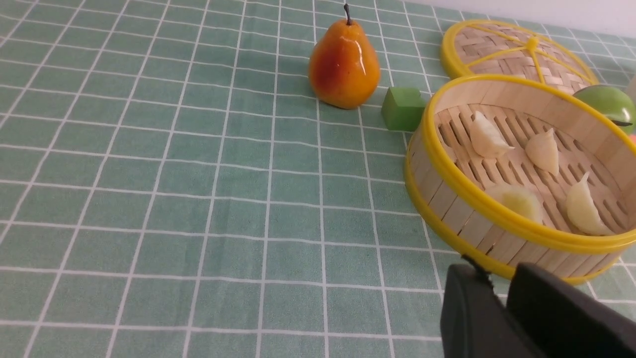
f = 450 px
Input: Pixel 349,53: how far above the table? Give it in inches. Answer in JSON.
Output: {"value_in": 3}
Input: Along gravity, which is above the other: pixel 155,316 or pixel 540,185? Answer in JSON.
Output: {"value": "pixel 540,185"}
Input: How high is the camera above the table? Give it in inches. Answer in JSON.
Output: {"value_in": 12}
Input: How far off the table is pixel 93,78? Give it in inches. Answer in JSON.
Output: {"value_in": 0}
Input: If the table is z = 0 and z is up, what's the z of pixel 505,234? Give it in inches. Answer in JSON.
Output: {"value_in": 2}
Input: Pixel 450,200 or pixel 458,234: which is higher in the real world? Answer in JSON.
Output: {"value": "pixel 450,200"}
